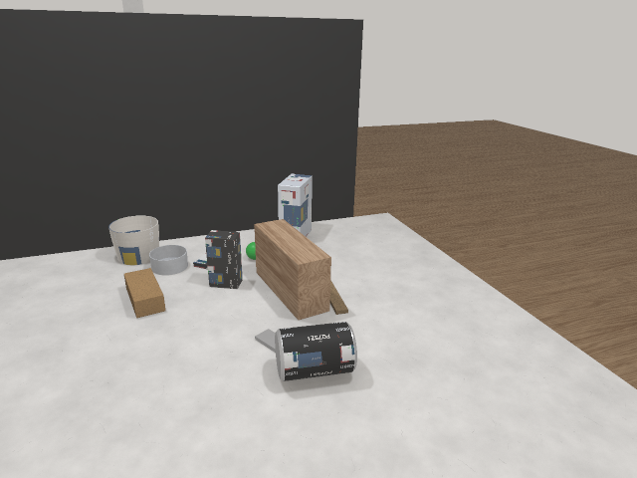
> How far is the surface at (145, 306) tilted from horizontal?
~90 degrees.
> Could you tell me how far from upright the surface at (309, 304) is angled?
~0 degrees.
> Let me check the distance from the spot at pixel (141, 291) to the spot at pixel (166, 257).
~197 millimetres.
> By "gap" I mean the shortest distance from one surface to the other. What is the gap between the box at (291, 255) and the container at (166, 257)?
~150 millimetres.
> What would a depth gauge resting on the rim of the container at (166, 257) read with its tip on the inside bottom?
~29 millimetres.
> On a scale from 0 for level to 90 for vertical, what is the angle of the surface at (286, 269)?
~90 degrees.
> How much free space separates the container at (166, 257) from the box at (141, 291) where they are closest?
~34 millimetres.
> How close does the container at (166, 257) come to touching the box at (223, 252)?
~78 millimetres.
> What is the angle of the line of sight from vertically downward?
~66 degrees.
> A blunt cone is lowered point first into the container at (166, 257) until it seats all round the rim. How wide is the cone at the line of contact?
~74 millimetres.
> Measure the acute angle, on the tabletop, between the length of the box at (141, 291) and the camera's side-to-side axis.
~61 degrees.
